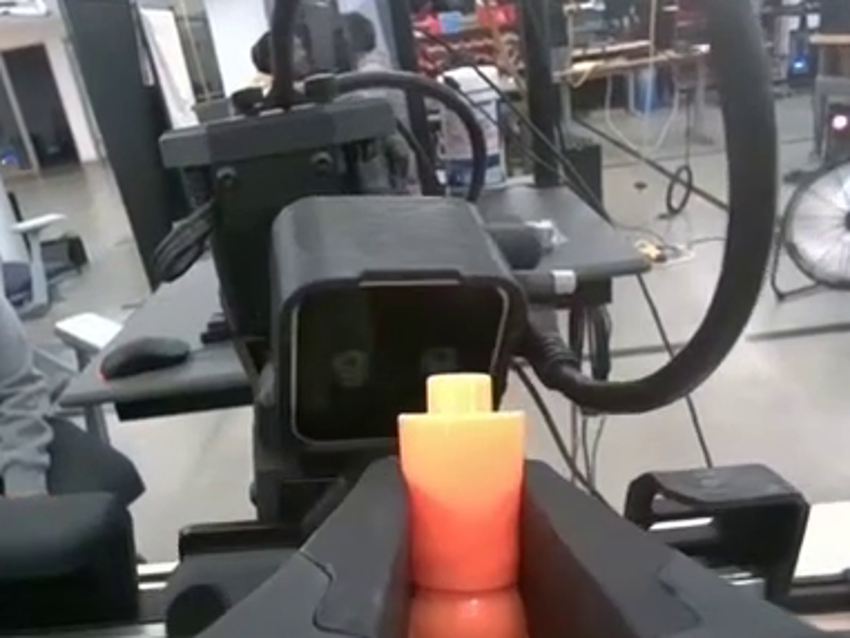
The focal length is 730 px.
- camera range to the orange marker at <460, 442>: 93 millimeters
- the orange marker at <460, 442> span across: 15 millimeters
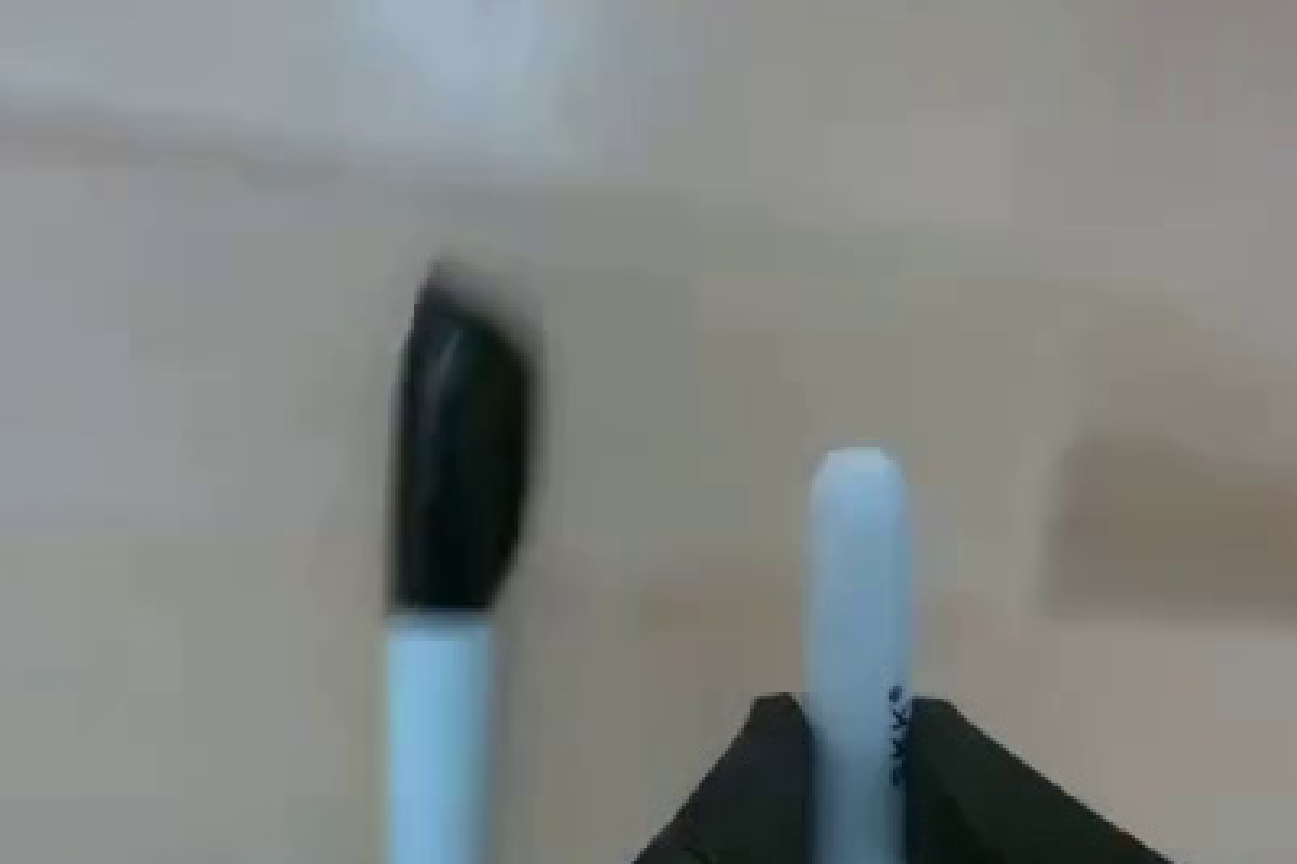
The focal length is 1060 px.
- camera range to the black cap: 117 millimeters
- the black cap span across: 15 millimeters
